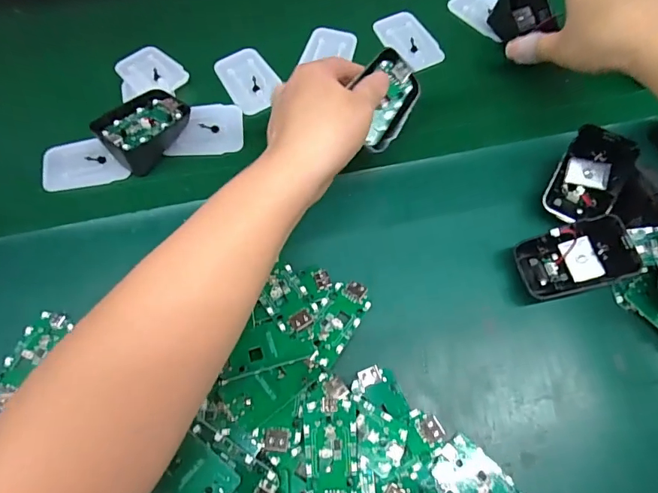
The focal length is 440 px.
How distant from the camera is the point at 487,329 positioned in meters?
0.295

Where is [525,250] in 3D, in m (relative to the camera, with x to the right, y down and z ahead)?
(0.140, 0.003, 0.310)

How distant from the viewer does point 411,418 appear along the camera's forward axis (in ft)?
0.886

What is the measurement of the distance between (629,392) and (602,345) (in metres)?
0.034

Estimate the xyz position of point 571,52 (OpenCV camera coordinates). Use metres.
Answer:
(0.170, -0.136, 0.306)

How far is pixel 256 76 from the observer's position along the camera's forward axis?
39.1 cm

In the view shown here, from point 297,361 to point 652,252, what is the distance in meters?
0.262

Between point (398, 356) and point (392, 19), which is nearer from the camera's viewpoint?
point (398, 356)

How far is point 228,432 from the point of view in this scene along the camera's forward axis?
10.18 inches

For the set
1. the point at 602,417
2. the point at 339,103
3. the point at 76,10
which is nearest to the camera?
the point at 339,103

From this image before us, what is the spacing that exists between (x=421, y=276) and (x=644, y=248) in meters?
0.162

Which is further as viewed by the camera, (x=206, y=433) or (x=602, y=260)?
(x=602, y=260)

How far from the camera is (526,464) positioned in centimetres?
26.9

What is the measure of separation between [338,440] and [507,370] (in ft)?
0.395

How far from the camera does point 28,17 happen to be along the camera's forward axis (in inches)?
46.35

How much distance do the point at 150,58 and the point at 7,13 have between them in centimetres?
109.0

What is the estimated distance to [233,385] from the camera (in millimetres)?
261

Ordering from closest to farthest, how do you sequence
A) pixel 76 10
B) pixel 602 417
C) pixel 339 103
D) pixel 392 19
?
pixel 339 103 → pixel 602 417 → pixel 392 19 → pixel 76 10

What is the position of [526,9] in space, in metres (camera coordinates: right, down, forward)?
(0.177, -0.213, 0.392)

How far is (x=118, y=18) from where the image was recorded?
135.3cm

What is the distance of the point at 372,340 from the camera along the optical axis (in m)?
0.296

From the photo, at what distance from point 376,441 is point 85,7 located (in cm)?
150.3

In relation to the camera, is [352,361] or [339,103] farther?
[352,361]
